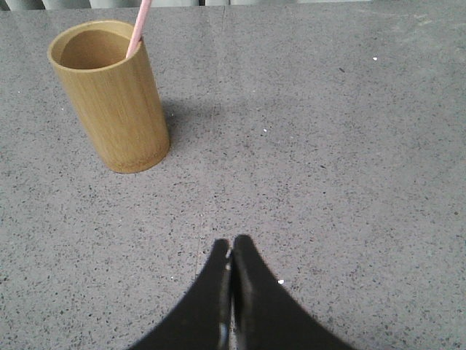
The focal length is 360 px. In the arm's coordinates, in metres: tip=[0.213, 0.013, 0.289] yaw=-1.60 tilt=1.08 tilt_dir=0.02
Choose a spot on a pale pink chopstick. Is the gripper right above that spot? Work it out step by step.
Pale pink chopstick: at (133, 43)
Spot straight below the gripper: below the picture
Offset right in the picture ~ -0.089 m
Offset up in the picture ~ 0.222 m
Picture right, in the arm's axes = (cos(yaw), sin(yaw)) = (cos(-1.60), sin(-1.60)) = (-0.029, -1.000)
Picture up, in the arm's axes = (-sin(yaw), cos(yaw)) = (1.000, -0.029)
Move = offset right * picture right + offset up * picture up = -0.089 * (-0.029, -1.000) + 0.222 * (1.000, -0.029) = (0.225, 0.083) m
New position = tip + move = (0.213, 0.013) + (0.225, 0.083) = (0.438, 0.096) m
Length of the move = sqrt(0.225**2 + 0.083**2) = 0.240 m
Lined up (within 0.02 m)? 0.240 >= 0.02, so no
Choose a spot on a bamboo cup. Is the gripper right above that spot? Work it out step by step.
Bamboo cup: at (111, 89)
Spot straight below the gripper: below the picture
Offset right in the picture ~ -0.108 m
Offset up in the picture ~ 0.188 m
Picture right, in the arm's axes = (cos(yaw), sin(yaw)) = (cos(-1.60), sin(-1.60)) = (-0.029, -1.000)
Picture up, in the arm's axes = (-sin(yaw), cos(yaw)) = (1.000, -0.029)
Move = offset right * picture right + offset up * picture up = -0.108 * (-0.029, -1.000) + 0.188 * (1.000, -0.029) = (0.191, 0.103) m
New position = tip + move = (0.213, 0.013) + (0.191, 0.103) = (0.404, 0.116) m
Length of the move = sqrt(0.191**2 + 0.103**2) = 0.217 m
Lined up (within 0.02 m)? 0.217 >= 0.02, so no
